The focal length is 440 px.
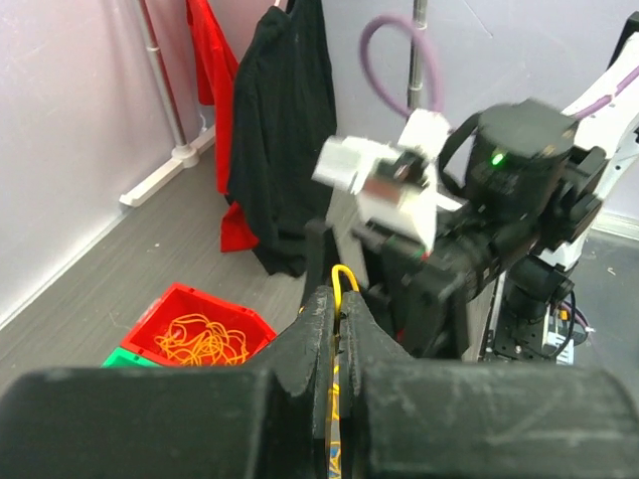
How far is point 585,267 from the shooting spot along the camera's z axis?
764 millimetres

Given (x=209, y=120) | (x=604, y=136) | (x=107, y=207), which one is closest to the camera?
(x=604, y=136)

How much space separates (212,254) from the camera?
806mm

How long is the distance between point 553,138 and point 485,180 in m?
0.043

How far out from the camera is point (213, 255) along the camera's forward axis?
2.636 ft

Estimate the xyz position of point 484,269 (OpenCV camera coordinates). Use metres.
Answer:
(0.105, 0.019, 0.272)

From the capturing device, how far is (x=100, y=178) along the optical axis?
823 millimetres

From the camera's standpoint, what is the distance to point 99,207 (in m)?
0.841

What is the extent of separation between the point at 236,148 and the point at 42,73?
0.352m

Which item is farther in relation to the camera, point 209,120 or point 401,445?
point 209,120

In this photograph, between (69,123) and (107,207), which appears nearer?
(69,123)

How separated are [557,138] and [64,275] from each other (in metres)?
0.801

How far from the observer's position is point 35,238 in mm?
736

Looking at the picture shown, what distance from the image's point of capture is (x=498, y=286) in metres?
0.728

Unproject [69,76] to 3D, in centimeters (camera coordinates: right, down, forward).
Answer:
(-40.1, -26.1, 71.6)

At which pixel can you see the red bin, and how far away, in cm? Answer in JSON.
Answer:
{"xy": [235, 313], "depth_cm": 63.3}

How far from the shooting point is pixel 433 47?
2.570 ft

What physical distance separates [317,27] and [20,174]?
547 mm
